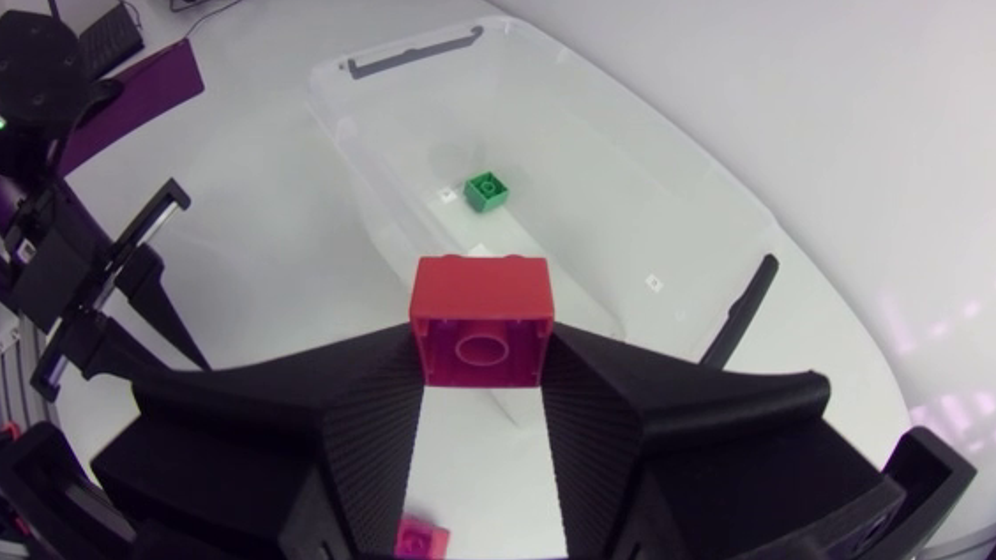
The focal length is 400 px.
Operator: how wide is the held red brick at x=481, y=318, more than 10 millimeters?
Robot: Yes.
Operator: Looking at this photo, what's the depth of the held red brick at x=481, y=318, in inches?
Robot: 3.6 inches.
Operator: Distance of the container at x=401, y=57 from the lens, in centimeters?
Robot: 27.3 centimeters.
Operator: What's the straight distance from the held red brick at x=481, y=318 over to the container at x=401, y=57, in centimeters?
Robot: 24.0 centimeters.
